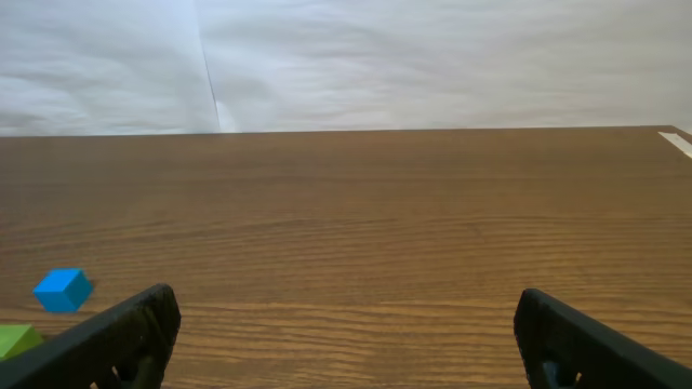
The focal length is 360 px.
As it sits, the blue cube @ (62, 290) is 2.4 centimetres tall.
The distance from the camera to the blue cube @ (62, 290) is 30.0 centimetres.
